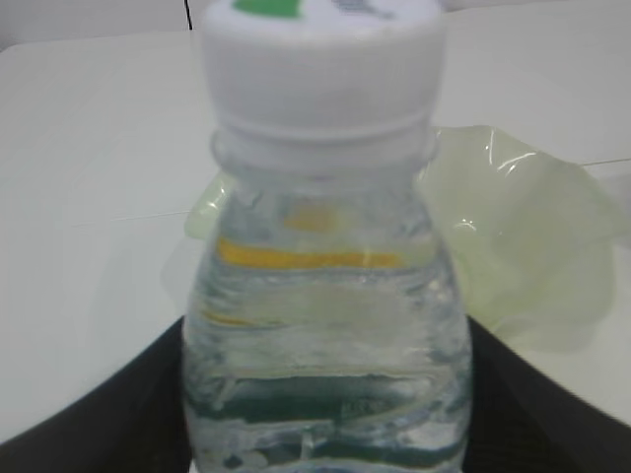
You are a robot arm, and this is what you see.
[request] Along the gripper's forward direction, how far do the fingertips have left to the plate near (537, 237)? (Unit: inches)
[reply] about 5.9 inches
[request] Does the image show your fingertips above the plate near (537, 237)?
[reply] no
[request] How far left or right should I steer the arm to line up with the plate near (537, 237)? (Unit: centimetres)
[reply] right by 12.0 centimetres
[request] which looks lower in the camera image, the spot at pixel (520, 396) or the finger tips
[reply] the spot at pixel (520, 396)
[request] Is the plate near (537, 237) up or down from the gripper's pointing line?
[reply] down
